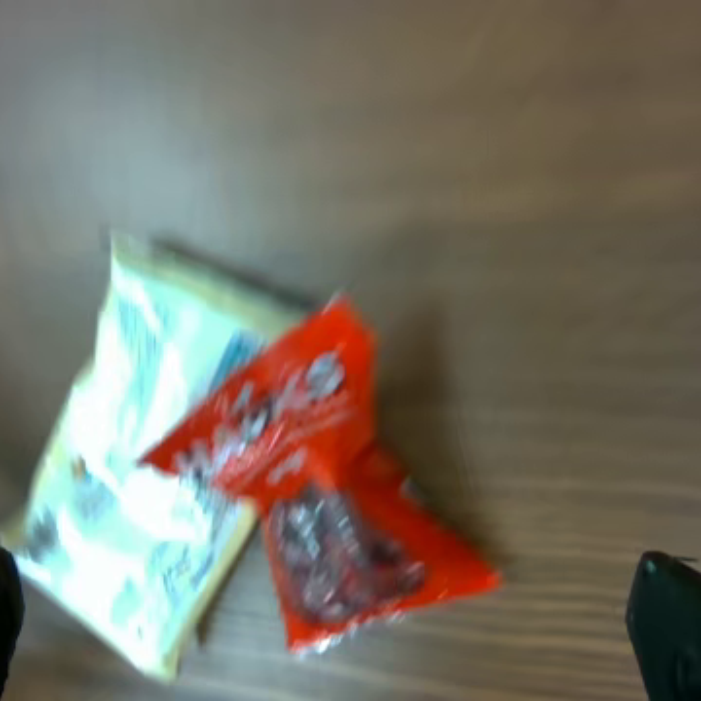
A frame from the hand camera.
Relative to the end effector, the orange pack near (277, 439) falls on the left.
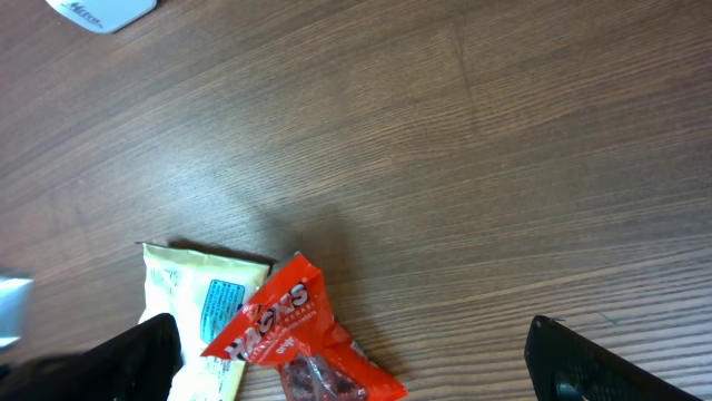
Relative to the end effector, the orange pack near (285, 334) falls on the left.
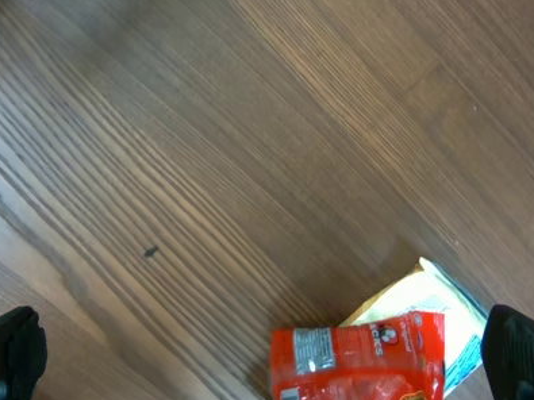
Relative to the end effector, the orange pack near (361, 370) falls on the right.
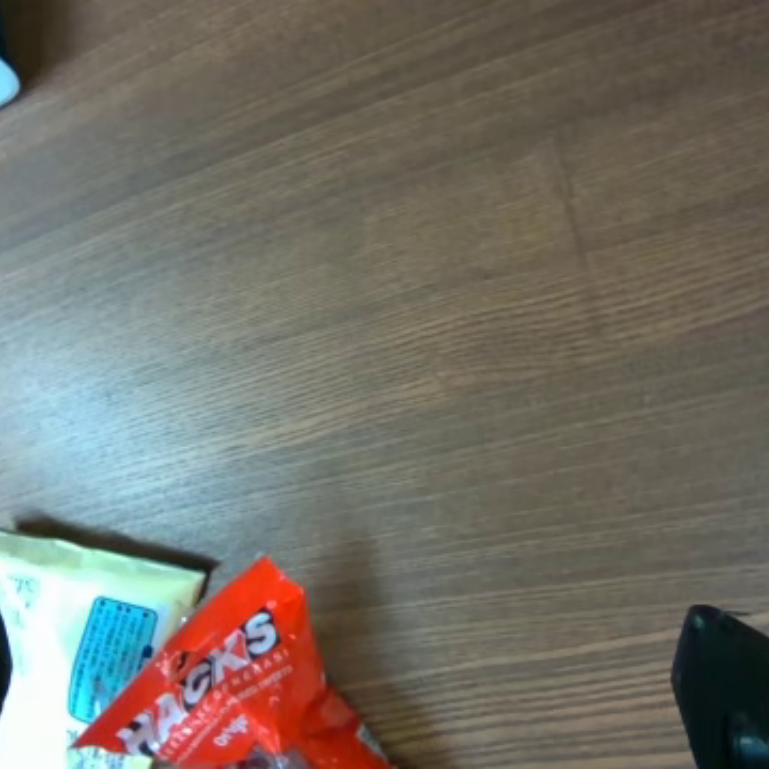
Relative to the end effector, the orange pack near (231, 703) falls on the left.
